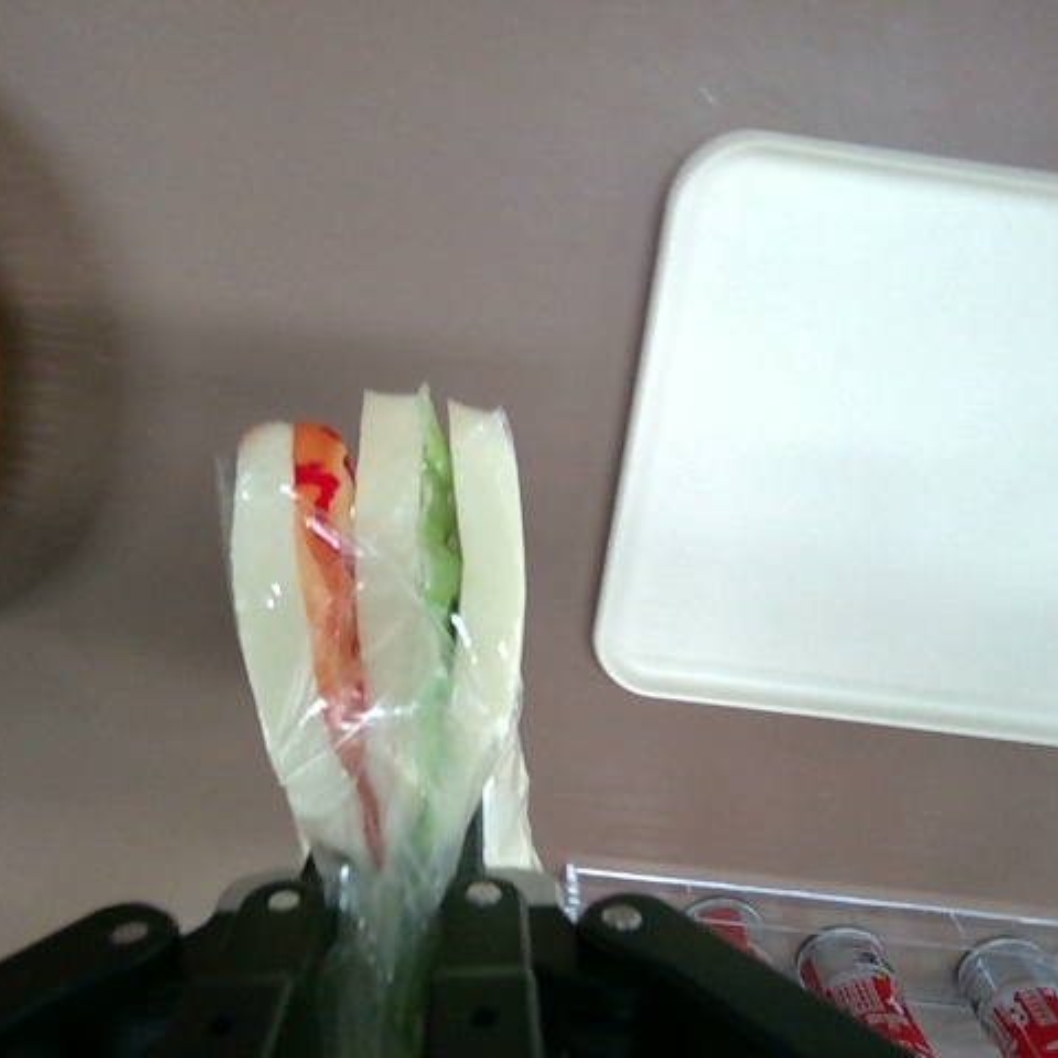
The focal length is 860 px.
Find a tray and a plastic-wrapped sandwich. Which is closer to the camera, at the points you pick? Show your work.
Tray: at (918, 439), depth ≈ 40.3 cm
Plastic-wrapped sandwich: at (382, 640), depth ≈ 12.6 cm
Comparison: 12.6 < 40.3
Answer: plastic-wrapped sandwich
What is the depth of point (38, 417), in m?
0.408
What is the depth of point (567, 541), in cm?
42.5
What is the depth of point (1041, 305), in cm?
38.3
